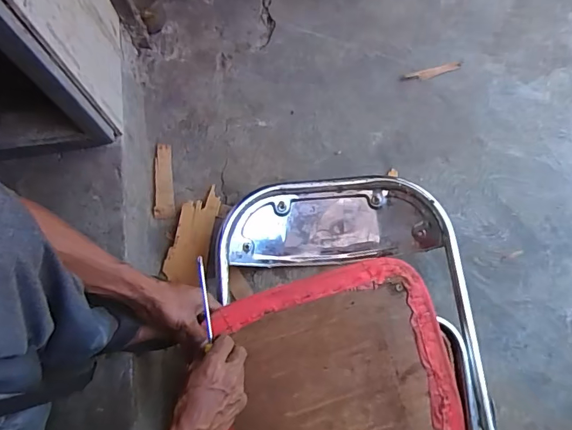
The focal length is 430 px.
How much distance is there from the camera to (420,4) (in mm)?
990

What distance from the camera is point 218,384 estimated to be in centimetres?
51.9

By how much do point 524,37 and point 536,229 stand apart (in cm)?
45.1

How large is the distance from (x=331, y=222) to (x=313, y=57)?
1.247ft

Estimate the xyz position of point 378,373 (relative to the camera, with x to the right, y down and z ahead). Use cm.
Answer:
(13.9, 23.9, 64.5)

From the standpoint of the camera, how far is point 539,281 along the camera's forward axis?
0.797m

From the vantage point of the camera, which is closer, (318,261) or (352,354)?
(352,354)

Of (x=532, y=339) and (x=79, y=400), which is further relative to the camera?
(x=532, y=339)

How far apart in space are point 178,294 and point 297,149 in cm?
40.8

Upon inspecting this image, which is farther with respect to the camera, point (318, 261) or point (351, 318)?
point (318, 261)

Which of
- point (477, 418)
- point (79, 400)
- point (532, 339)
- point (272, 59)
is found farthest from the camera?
point (272, 59)

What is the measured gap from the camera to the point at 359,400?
2.095ft

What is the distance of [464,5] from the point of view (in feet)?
3.249

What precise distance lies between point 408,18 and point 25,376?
981 mm

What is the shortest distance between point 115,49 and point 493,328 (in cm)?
83.4

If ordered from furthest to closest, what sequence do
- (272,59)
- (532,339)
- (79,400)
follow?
1. (272,59)
2. (532,339)
3. (79,400)

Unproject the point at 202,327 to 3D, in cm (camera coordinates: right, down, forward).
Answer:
(-11.9, 16.0, 60.9)

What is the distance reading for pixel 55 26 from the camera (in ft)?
1.753

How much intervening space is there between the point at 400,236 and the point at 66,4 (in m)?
0.638

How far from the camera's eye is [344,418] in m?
0.634

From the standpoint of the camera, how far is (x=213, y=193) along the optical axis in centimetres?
83.4

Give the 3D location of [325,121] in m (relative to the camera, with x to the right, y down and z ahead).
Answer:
(0.082, -0.194, 0.887)

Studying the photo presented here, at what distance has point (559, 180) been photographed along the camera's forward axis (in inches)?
33.44
